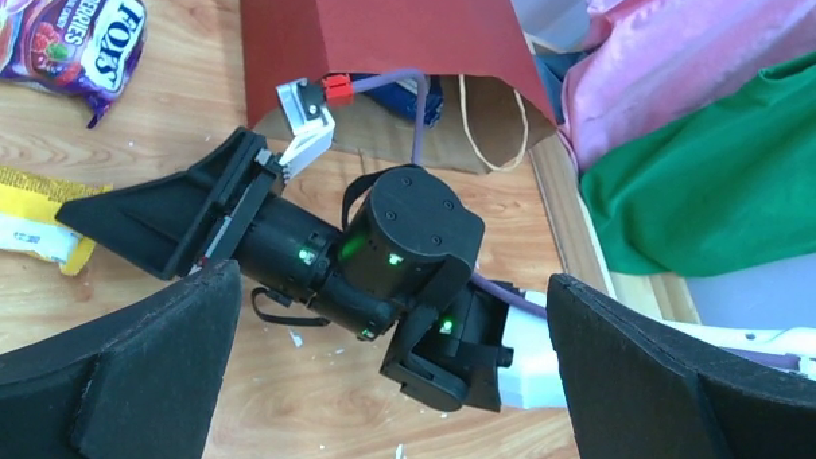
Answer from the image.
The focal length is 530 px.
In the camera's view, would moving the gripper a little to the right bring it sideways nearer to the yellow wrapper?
No
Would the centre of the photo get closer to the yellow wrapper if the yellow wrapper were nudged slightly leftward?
No
